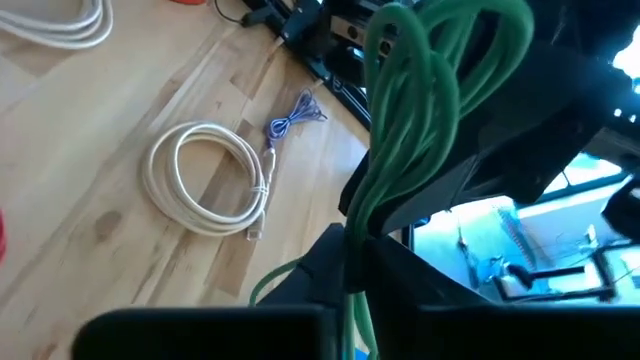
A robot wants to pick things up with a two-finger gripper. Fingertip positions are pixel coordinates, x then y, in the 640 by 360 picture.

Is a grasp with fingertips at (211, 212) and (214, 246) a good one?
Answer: Yes

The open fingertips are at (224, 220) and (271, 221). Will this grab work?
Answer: No

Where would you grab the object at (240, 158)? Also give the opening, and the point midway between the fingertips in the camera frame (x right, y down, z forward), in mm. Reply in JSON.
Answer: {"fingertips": [[233, 197], [265, 243]], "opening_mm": 70, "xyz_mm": [-94, 50, 404]}

